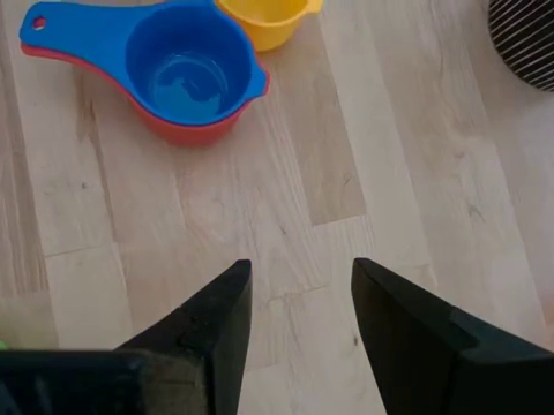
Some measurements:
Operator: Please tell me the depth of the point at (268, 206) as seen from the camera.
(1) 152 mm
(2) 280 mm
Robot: (2)
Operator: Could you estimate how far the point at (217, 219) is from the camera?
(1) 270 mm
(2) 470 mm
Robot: (1)
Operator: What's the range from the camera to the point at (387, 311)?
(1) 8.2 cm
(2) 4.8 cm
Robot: (1)
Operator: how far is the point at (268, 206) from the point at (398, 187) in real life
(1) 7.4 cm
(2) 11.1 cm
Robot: (2)
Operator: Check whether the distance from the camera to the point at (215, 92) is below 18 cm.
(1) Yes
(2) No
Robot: (2)
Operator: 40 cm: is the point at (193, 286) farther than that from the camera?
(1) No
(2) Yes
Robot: (1)
